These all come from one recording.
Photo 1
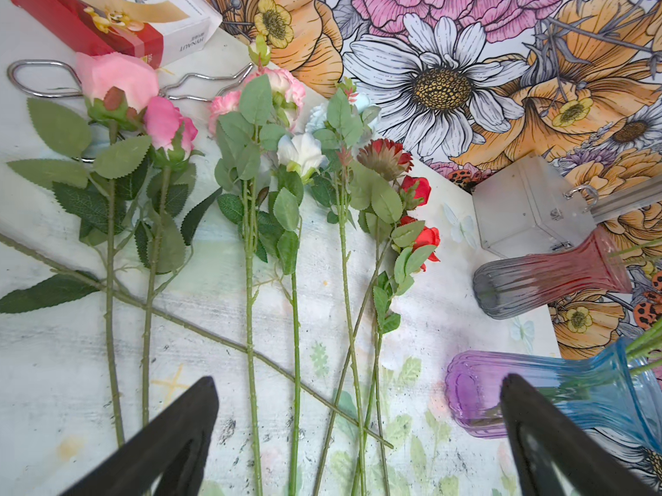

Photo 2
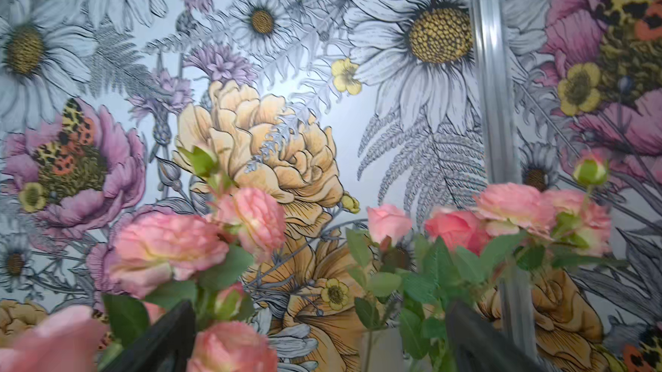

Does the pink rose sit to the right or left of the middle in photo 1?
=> Left.
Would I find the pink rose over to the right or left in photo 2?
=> Left.
